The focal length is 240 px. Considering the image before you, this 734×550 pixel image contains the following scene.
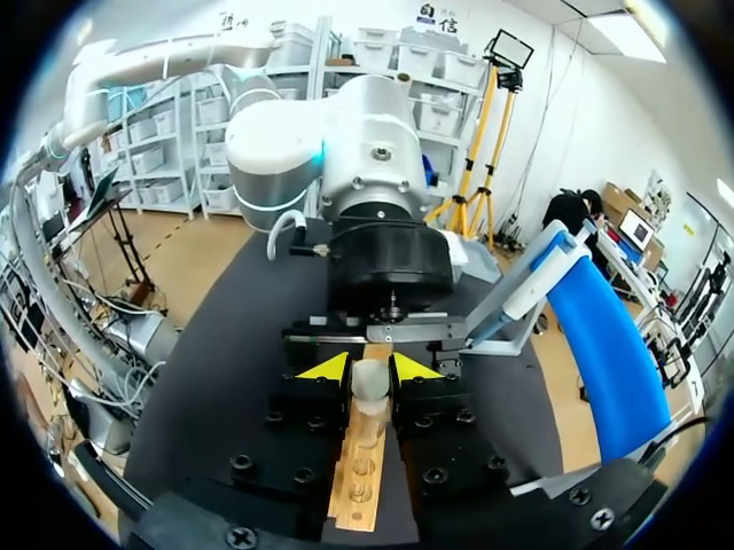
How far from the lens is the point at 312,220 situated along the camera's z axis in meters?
0.695

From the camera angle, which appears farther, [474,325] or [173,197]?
[173,197]

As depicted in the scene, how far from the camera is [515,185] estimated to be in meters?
2.076

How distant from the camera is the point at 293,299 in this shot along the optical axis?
1.473ft

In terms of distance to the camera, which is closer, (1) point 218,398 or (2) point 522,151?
(1) point 218,398

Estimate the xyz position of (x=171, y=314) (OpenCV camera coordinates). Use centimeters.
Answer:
(-131.2, 30.6, 115.9)

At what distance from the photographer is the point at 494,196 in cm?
219.5

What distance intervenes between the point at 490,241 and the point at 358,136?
88.44 inches

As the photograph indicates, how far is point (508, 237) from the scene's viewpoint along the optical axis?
233.9 cm

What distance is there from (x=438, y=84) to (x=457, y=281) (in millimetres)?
1461

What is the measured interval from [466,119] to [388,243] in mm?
2149

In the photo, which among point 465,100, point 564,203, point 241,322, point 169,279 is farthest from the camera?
point 465,100

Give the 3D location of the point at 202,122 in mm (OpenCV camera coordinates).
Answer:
(-1490, -1283, 1442)

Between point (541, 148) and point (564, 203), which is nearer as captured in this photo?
point (564, 203)

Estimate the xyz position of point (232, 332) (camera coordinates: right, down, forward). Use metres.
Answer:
(-0.247, 0.115, 0.366)

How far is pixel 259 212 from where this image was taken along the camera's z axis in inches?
10.36

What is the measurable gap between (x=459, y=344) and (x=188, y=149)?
9.740ft

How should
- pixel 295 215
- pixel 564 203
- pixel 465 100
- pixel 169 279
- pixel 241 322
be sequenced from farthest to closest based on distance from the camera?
pixel 465 100 > pixel 169 279 > pixel 564 203 > pixel 241 322 > pixel 295 215

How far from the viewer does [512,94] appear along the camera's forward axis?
123.2cm

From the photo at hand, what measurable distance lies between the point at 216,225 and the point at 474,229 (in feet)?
7.980

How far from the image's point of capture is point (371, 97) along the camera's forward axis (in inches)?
7.92

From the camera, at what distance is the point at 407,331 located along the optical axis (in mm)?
158

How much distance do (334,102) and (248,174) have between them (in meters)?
0.121
